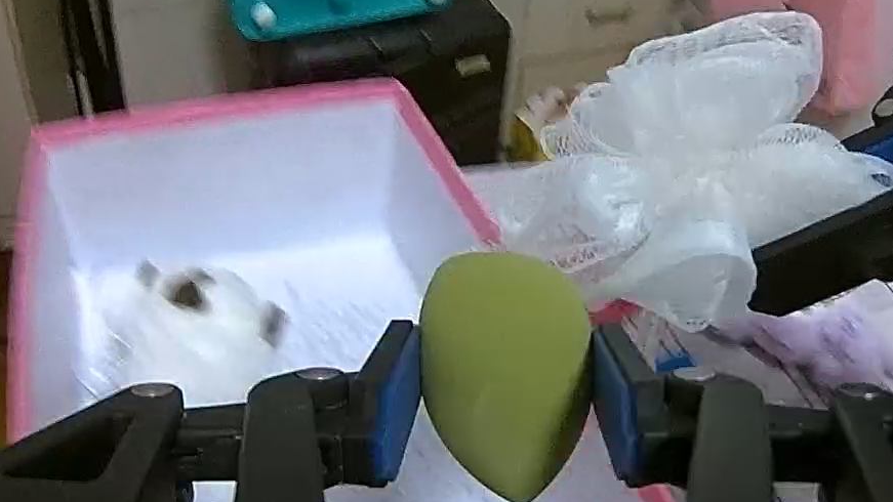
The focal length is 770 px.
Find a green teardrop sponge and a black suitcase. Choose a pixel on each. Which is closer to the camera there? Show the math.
Green teardrop sponge: pixel (503, 323), depth ≈ 14.2 cm
Black suitcase: pixel (447, 54), depth ≈ 100.3 cm
Depths: 14.2 < 100.3
Closer to the camera: green teardrop sponge
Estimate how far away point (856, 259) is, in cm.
14.5
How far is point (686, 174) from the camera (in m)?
0.160
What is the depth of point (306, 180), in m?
0.417
